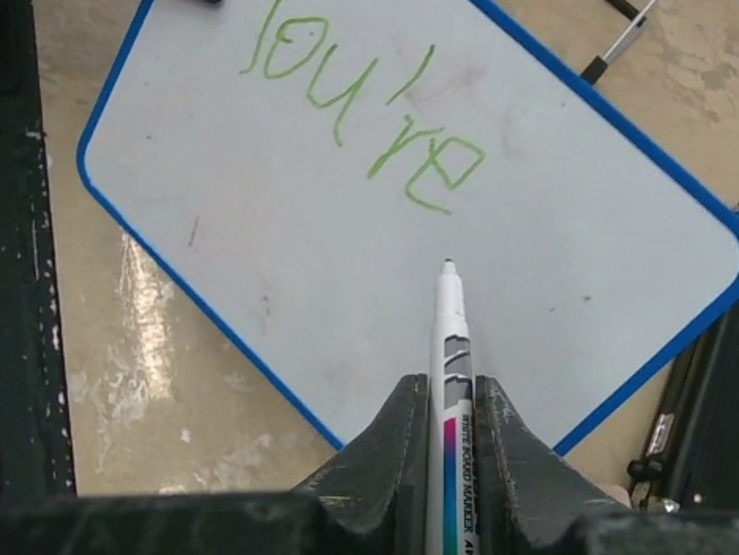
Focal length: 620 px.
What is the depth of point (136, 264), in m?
0.460
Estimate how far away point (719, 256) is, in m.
0.230
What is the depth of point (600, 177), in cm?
23.9
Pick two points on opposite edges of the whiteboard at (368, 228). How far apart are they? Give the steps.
True span ≈ 20.0 cm
Edge pixels: (252, 361), (535, 39)
Apparent span = √((535 - 252)² + (361 - 39)²) = 429 px
